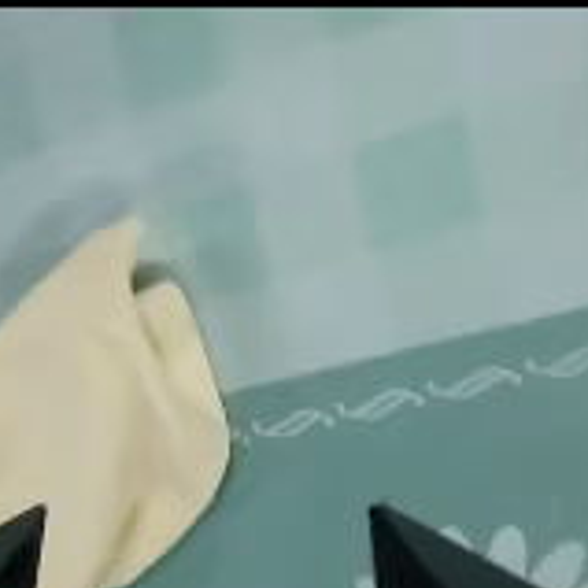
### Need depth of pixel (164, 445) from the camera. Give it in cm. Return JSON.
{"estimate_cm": 34.5}

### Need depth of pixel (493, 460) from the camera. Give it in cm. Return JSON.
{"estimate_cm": 32.1}

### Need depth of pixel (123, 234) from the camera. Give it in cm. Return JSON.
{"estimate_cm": 34.3}

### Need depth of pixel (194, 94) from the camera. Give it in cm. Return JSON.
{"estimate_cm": 33.4}

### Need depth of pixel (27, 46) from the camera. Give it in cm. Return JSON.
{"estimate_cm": 34.8}

